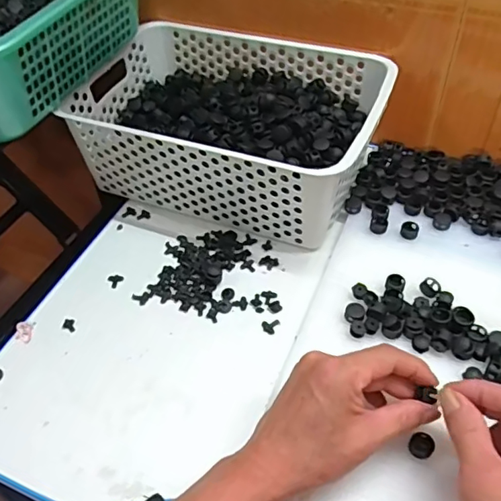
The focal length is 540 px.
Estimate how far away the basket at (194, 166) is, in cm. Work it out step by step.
Opposite edges: (64, 101), (354, 182)
Physical size ≈ 32.5 cm
Size in pixels = √((354 - 64)² + (182 - 101)²) = 301 px
Depth = focal length · physical size / size in pixels = 540 · 32.5 / 301 = 58.3 cm
